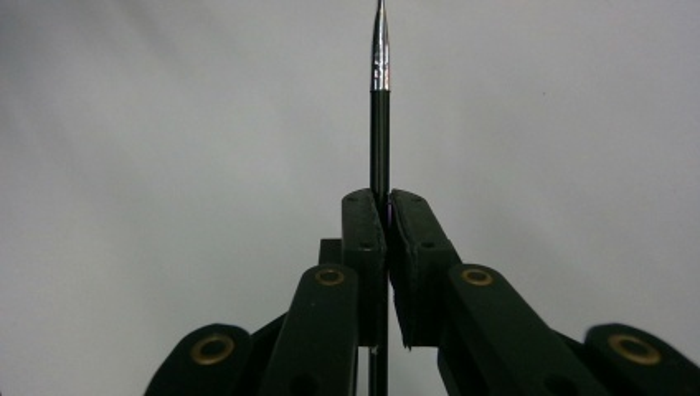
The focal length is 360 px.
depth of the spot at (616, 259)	16.9 centimeters.
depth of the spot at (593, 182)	18.0 centimeters.
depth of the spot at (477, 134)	18.9 centimeters.
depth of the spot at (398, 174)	18.4 centimeters.
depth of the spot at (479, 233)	17.4 centimeters.
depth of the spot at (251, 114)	19.5 centimeters.
